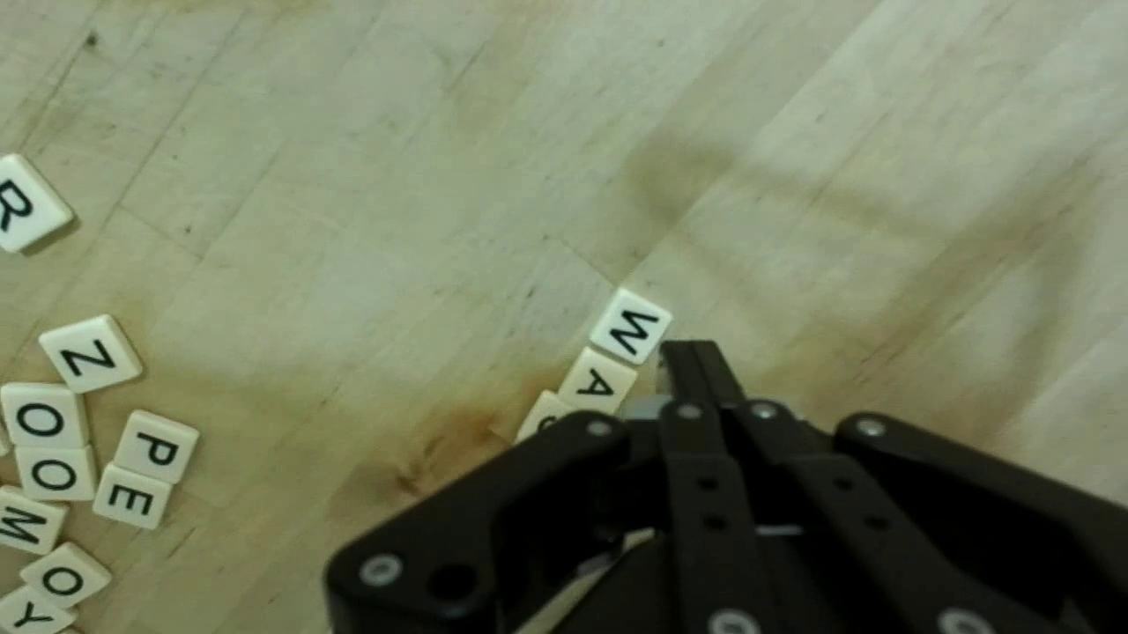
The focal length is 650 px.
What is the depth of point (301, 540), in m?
0.21
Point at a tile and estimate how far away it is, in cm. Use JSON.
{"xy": [88, 349], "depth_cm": 17.5}
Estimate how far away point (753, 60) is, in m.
0.17
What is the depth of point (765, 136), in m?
0.18
